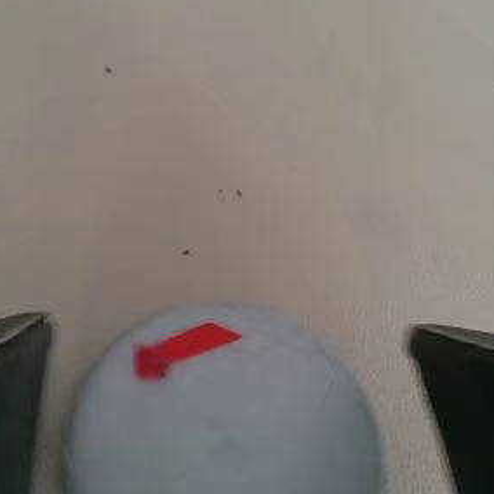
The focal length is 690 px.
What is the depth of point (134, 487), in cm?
8.9
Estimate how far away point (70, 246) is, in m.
0.12
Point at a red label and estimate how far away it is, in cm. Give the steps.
Pixel: (204, 338)
Edge pixels: (134, 367), (237, 332)
Apparent size = √((237 - 134)² + (367 - 332)²) = 109 px
Physical size ≈ 1.7 cm
Distance = focal length · physical size / apparent size = 690 · 1.7 / 109 = 10.8 cm
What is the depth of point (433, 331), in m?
0.09
